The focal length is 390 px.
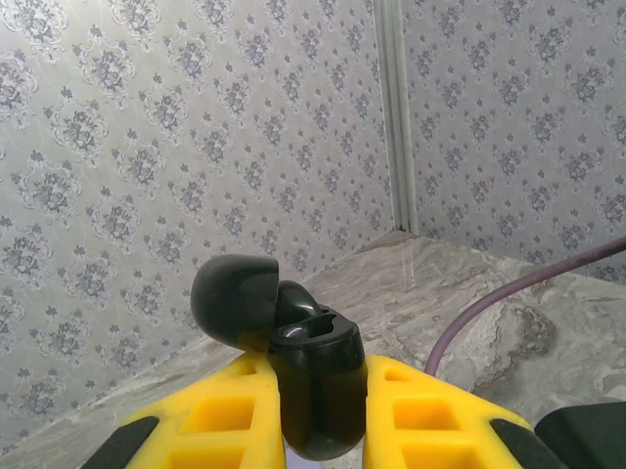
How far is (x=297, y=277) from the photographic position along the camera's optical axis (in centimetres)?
78.2

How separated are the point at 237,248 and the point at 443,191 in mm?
475

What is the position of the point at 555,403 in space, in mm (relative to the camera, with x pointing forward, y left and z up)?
(421, -264, -187)

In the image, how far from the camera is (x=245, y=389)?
7.0cm

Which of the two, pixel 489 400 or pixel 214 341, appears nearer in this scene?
pixel 489 400

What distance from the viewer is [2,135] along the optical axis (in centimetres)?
44.5

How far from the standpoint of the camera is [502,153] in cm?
72.5

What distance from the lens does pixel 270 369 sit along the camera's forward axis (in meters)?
0.077

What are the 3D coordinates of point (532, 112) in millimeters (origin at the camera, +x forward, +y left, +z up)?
(657, -371, 212)

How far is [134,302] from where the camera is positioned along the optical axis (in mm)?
579

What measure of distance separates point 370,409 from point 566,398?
1.558 feet

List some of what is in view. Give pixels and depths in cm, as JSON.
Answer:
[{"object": "charging case", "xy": [311, 347], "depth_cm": 7.5}]

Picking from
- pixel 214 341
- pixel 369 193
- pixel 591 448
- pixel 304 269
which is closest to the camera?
pixel 591 448

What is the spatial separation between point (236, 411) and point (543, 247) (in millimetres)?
799

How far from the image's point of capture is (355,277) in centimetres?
74.3

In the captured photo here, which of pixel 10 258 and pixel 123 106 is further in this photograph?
pixel 123 106

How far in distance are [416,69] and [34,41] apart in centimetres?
65.0

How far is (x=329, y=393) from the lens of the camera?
0.246 ft
